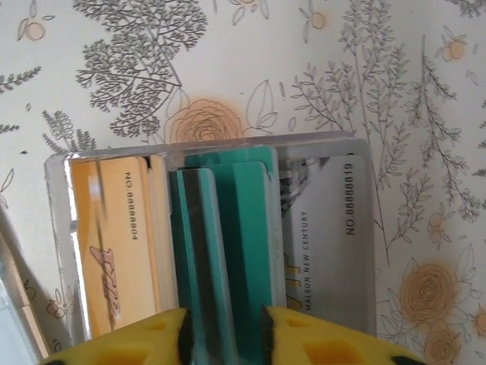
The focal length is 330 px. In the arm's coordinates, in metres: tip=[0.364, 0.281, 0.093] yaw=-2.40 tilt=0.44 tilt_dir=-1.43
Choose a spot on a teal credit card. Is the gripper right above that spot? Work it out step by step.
Teal credit card: at (198, 247)
Going straight down, the gripper lands at: (213, 300)
Offset right in the image ≈ -0.003 m
Offset up in the image ≈ 0.018 m
Image right, in the arm's axes = (cos(yaw), sin(yaw)) = (cos(-2.40), sin(-2.40)) = (-0.737, -0.675)
Image up, in the arm's axes = (-sin(yaw), cos(yaw)) = (0.675, -0.737)
Move = offset right · image right + offset up · image up = -0.003 · (-0.737, -0.675) + 0.018 · (0.675, -0.737) = (0.014, -0.011) m
Goal = tip + move = (0.364, 0.281) + (0.014, -0.011) = (0.378, 0.270) m
Length of the move = √(0.014² + (-0.011)²) = 0.018 m
Lined up (within 0.02 m)? 0.018 < 0.02, so yes
